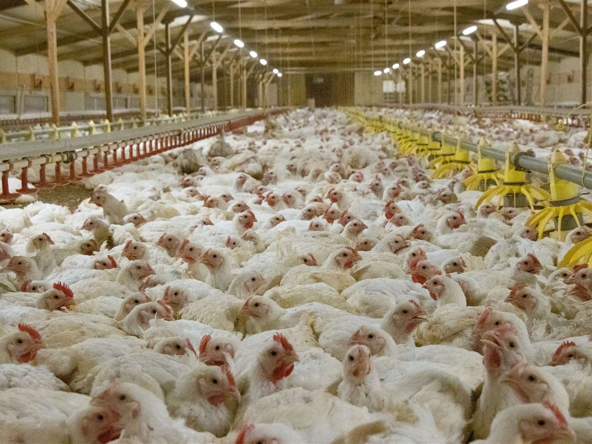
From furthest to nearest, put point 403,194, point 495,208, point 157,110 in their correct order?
point 157,110 > point 403,194 > point 495,208

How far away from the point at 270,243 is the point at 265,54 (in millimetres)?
31655

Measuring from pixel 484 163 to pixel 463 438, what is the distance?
580cm

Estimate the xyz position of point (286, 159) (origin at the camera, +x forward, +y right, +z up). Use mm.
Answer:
(12304, -165, 1111)

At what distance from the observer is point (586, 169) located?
6.82 meters

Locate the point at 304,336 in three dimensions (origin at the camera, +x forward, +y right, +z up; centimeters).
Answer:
(333, 4, -55)

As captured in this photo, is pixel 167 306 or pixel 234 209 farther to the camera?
pixel 234 209

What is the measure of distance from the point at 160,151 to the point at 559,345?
937 centimetres

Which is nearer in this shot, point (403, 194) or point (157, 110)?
point (403, 194)

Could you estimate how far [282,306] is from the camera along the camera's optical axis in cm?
393

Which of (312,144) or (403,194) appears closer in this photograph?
(403,194)

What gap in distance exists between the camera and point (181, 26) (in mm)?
24897

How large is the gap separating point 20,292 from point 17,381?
1.66 meters

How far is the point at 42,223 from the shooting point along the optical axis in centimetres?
684

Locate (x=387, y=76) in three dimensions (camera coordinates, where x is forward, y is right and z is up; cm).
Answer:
(5289, 703, 1116)

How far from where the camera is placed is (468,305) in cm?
406

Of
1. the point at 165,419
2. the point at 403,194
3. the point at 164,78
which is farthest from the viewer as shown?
the point at 164,78

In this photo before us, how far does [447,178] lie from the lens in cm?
955

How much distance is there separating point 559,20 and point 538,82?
12614 mm

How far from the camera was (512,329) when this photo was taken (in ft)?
9.37

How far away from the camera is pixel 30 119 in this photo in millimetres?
17682

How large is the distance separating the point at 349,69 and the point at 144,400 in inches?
1840

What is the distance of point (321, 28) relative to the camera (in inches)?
994
